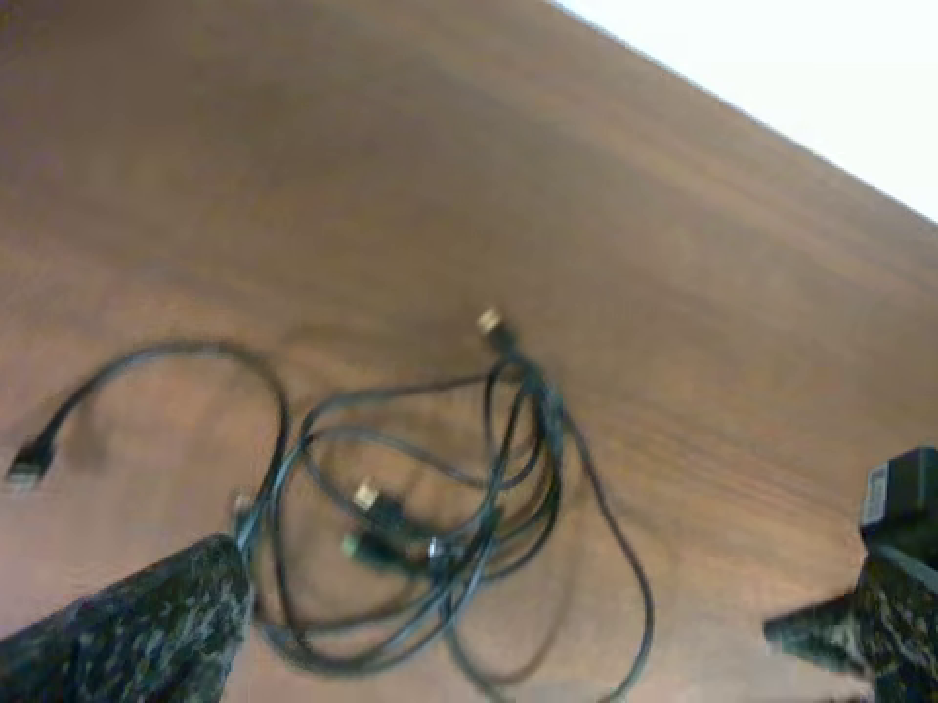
**Question:** How far ahead, along the approach direction, is the plug @ [30, 465] from the gripper fingers in centimeters? No need to be exact.
**Answer:** Roughly 21 cm.

**Question:** How should I move, left or right, to get my gripper in line with the plug @ [30, 465]?
**Answer:** Left.

